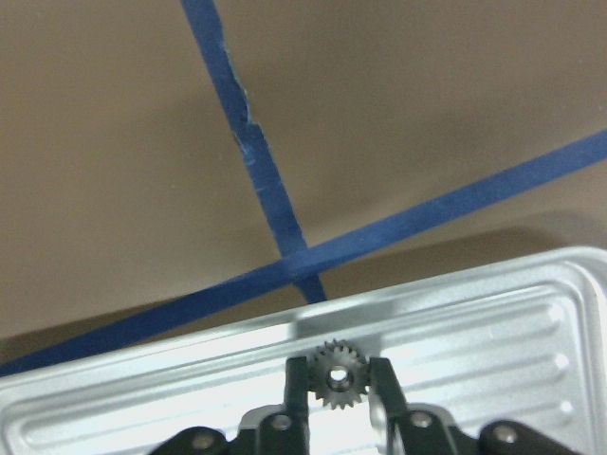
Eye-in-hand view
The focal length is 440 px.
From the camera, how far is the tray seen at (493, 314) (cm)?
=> 16.3
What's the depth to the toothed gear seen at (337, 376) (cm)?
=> 14.8
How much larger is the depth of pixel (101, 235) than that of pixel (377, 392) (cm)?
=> 3.2
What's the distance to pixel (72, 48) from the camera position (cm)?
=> 14.7
